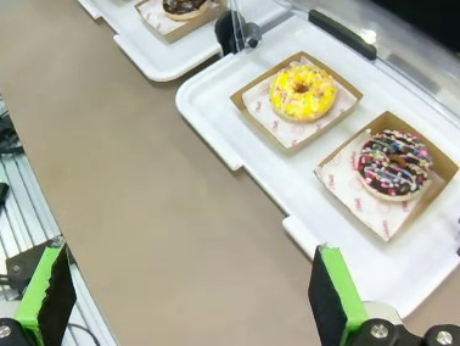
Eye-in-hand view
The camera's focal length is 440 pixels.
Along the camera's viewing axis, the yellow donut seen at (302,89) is 61 centimeters out.
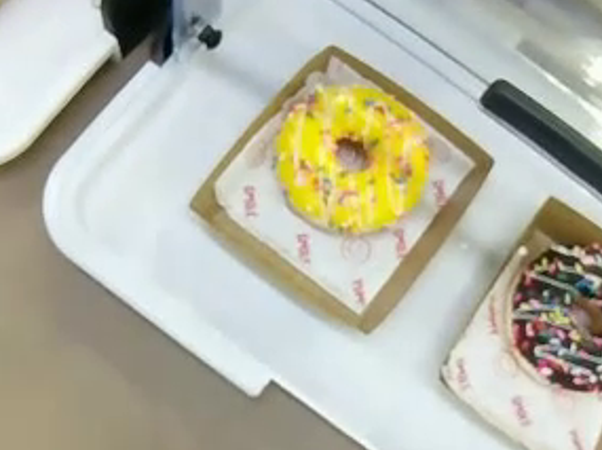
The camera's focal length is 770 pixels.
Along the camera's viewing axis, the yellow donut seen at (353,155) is 47 centimeters out.
